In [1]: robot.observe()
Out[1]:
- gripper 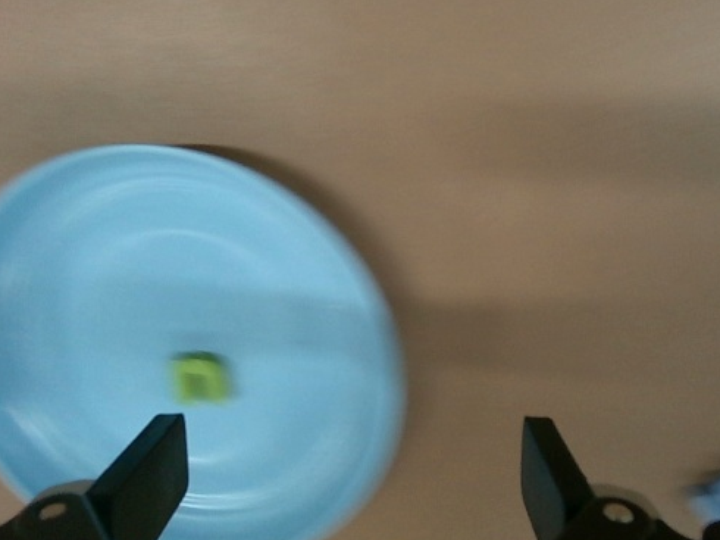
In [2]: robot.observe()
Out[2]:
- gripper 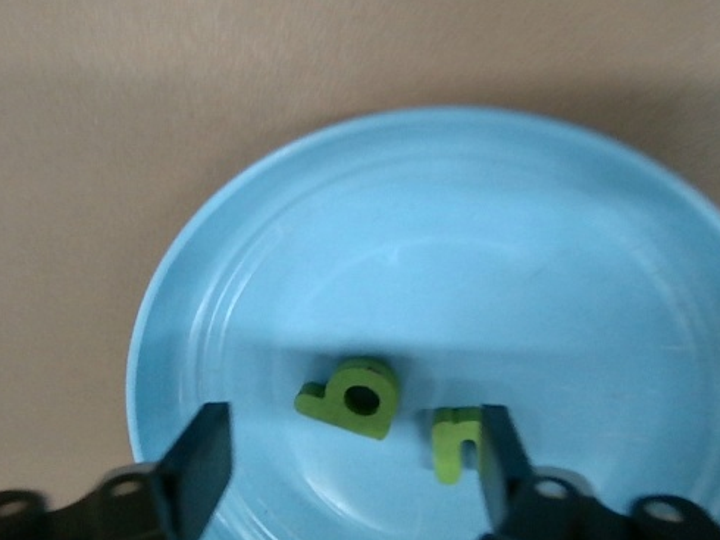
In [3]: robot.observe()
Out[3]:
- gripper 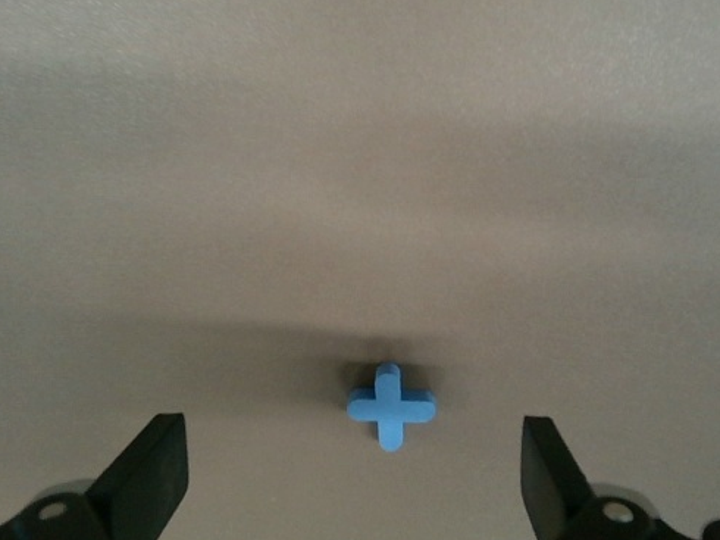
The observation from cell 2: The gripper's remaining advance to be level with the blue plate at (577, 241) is 10 mm.
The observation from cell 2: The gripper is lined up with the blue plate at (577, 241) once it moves 66 mm right and 59 mm up.
